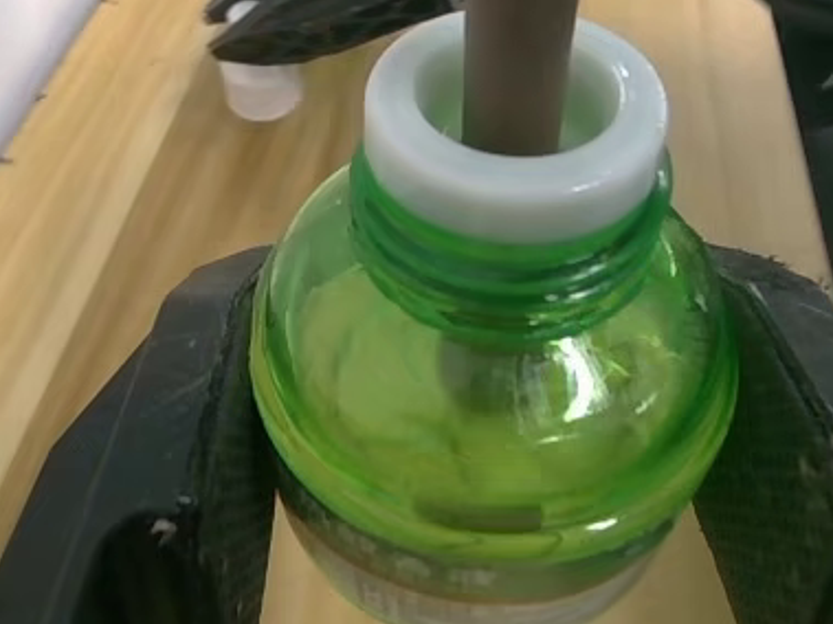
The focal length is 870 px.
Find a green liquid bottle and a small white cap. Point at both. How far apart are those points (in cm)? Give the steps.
Green liquid bottle: pixel (495, 370), depth ≈ 6.5 cm
Small white cap: pixel (568, 194), depth ≈ 5.6 cm
Gap in the image plane ≈ 1.4 cm
Depth gap = 6.5 − 5.6 = 0.9 cm
Total distance = √(gap in the image plane² + depth gap²) = √(1.4² + 0.9²) = 1.7 cm
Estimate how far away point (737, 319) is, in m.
0.076
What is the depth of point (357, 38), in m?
0.289
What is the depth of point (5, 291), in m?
0.271
